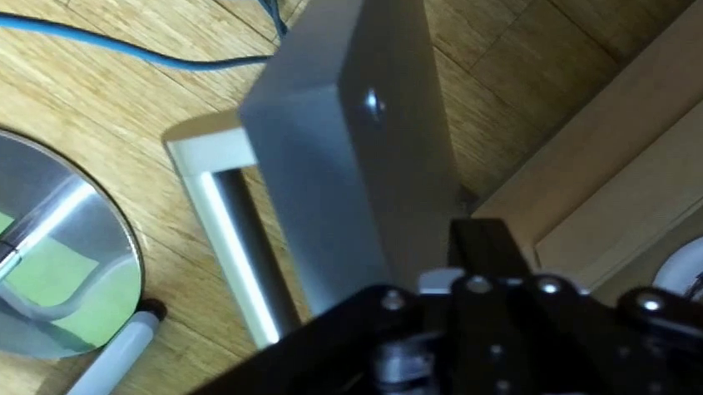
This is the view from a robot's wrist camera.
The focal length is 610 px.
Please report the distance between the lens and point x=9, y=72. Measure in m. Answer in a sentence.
Point x=9, y=72 has a depth from the camera of 0.915 metres.
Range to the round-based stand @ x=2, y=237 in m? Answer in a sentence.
The z-distance from the camera to the round-based stand @ x=2, y=237 is 1.039 metres.
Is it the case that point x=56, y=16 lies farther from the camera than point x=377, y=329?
yep
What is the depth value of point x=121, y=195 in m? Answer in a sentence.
The camera is separated from point x=121, y=195 by 1.011 metres.
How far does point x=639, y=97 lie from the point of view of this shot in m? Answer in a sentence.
Looking through the camera, point x=639, y=97 is about 0.716 metres away.
